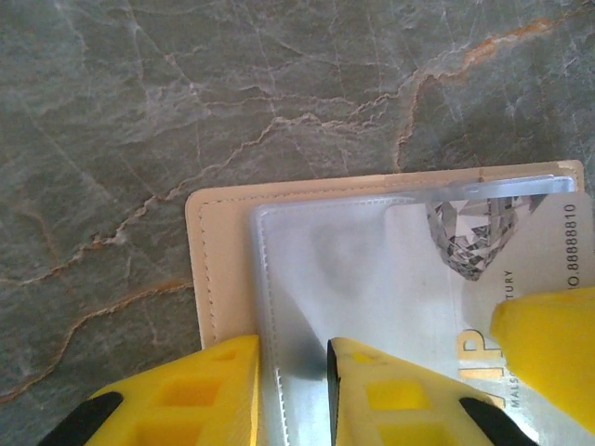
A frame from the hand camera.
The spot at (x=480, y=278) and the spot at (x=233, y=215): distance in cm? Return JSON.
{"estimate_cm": 7.3}
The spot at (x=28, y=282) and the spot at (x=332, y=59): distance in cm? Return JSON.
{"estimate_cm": 9.3}
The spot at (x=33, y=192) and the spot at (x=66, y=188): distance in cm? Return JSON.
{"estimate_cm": 0.6}
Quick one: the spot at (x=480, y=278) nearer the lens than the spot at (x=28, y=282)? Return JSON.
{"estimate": false}
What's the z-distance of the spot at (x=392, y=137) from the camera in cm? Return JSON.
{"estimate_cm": 11.4}
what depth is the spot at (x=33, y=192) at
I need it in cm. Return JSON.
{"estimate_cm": 7.5}
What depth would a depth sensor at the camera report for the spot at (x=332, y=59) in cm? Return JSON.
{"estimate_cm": 10.3}
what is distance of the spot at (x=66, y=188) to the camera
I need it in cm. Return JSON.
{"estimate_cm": 7.7}
